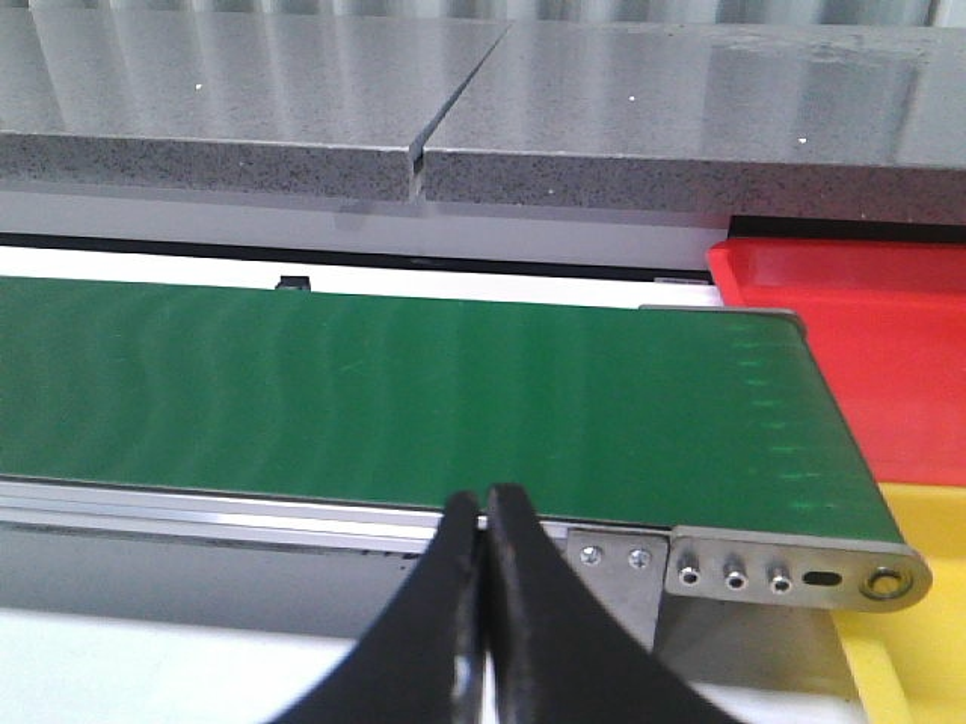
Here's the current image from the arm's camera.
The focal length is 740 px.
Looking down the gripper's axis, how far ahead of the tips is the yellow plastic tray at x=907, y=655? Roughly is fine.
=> The yellow plastic tray at x=907, y=655: 0.13 metres.
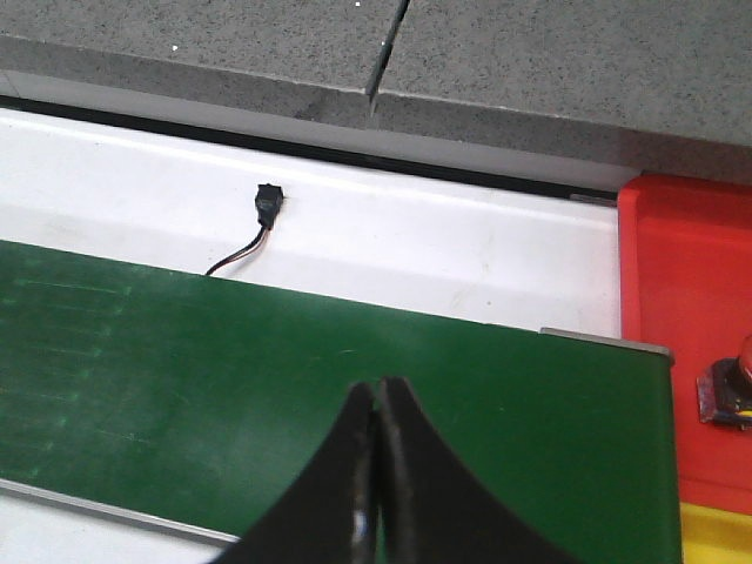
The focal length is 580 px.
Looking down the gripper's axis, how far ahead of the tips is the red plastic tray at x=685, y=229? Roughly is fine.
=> The red plastic tray at x=685, y=229: 0.36 metres.
